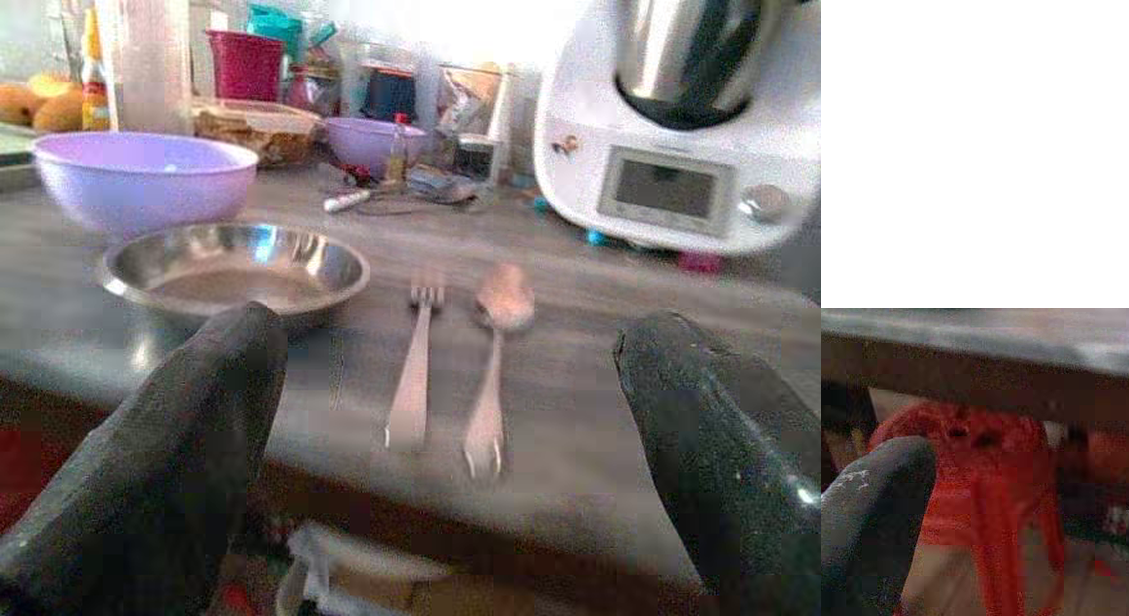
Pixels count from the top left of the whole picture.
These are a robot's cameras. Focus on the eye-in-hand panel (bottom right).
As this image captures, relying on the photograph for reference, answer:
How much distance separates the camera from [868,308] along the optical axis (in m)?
0.361

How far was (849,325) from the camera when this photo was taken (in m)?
0.347

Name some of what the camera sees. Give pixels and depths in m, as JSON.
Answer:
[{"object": "red stool", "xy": [989, 486], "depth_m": 0.514}]

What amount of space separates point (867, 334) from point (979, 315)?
0.096 metres

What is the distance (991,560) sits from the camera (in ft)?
1.859

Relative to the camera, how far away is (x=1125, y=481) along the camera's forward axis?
84.7 centimetres

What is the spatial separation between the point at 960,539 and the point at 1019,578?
115mm

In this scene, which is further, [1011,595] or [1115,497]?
[1115,497]

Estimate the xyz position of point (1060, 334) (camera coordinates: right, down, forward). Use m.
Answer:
(0.066, -0.099, 0.296)

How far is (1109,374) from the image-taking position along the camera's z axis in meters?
0.265

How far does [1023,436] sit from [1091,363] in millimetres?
325

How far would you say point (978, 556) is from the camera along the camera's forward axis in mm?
569

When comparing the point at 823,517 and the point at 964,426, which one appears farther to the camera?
the point at 964,426

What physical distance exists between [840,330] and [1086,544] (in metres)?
0.804

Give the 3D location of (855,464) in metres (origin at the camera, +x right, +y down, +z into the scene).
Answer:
(-0.023, 0.000, 0.082)

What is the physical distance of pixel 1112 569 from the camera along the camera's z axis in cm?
91.7

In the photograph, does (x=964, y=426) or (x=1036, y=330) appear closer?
(x=1036, y=330)

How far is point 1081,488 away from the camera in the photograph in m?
0.896
